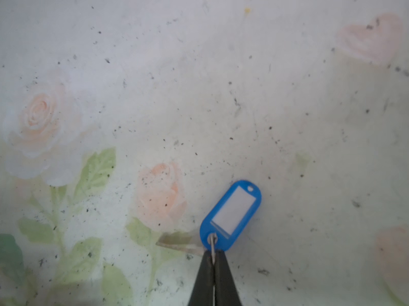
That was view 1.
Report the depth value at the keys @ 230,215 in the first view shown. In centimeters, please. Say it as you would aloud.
eleven centimetres

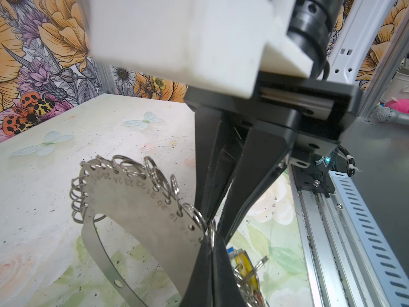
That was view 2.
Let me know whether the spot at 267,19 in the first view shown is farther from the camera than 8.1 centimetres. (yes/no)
yes

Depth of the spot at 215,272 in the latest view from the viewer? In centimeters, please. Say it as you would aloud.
seven centimetres

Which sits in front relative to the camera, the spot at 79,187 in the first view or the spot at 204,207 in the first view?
the spot at 204,207 in the first view

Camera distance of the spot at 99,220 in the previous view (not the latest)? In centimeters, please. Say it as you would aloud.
fifteen centimetres

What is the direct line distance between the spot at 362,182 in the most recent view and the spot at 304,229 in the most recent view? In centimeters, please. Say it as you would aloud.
nineteen centimetres

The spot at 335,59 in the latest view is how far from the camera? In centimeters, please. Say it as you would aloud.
twenty-nine centimetres

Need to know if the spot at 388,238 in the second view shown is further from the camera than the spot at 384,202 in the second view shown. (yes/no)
no

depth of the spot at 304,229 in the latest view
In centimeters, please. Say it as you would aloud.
twenty-eight centimetres

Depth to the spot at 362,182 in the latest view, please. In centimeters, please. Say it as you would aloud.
thirty-five centimetres

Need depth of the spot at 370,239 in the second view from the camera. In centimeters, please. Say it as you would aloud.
twenty-six centimetres

